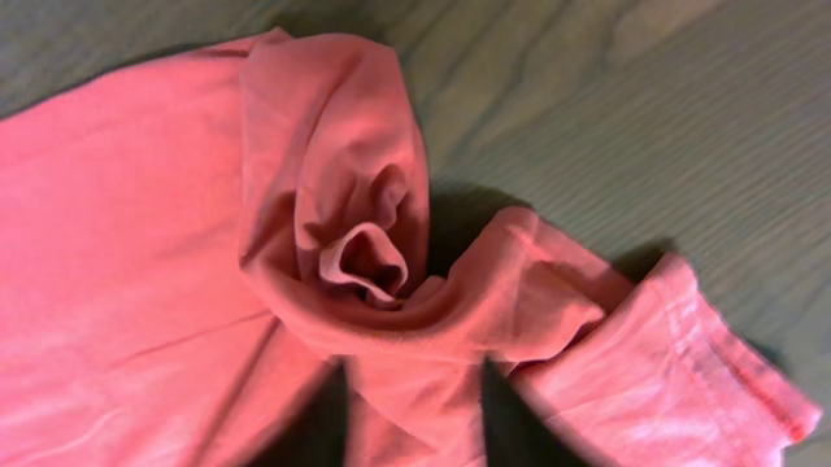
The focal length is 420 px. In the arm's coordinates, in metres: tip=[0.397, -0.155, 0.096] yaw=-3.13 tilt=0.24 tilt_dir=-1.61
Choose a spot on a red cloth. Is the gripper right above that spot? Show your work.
Red cloth: at (243, 140)
Spot straight below the gripper: (409, 277)
Error right in the picture: about -0.071 m
Error up in the picture: about 0.056 m
Picture right, in the arm's axes = (cos(yaw), sin(yaw)) = (cos(-3.13), sin(-3.13)) = (-1.000, -0.012)
Picture up, in the arm's axes = (-sin(yaw), cos(yaw)) = (0.012, -1.000)
Move = error right * picture right + error up * picture up = -0.071 * (-1.000, -0.012) + 0.056 * (0.012, -1.000) = (0.072, -0.055) m
Target = tip + move = (0.397, -0.155) + (0.072, -0.055) = (0.469, -0.210) m
Distance to move = sqrt(0.072^2 + (-0.055)^2) = 0.091 m
Lined up (within 0.02 m)? 0.091 >= 0.02, so no
